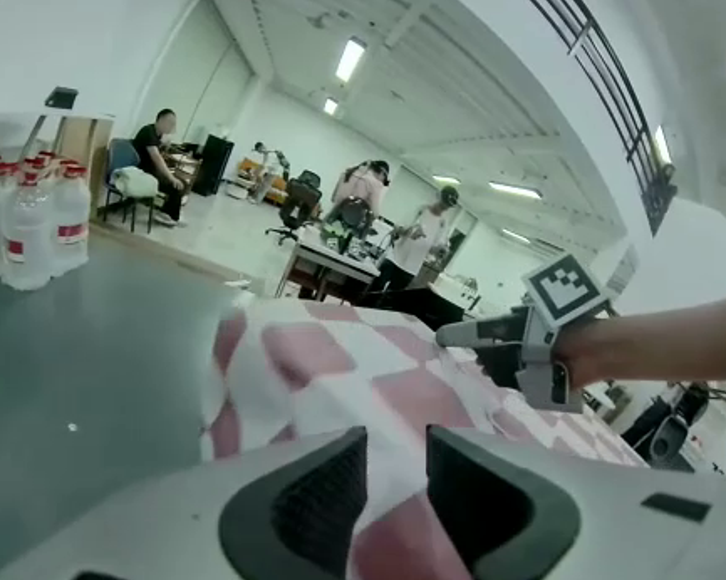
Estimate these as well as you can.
Between point (579,305) and point (554,188), the nearer to the camera turns out to be point (579,305).
Between point (163,292) and point (587,129), the more distant from the lens is point (587,129).
Measured in 3D, the distance from point (587,129) to point (463,139) is 2.53 m.
As the crow flies, point (540,342) to point (554,188) is 4.60 m.
The depth of point (540,324) is 0.21 m.
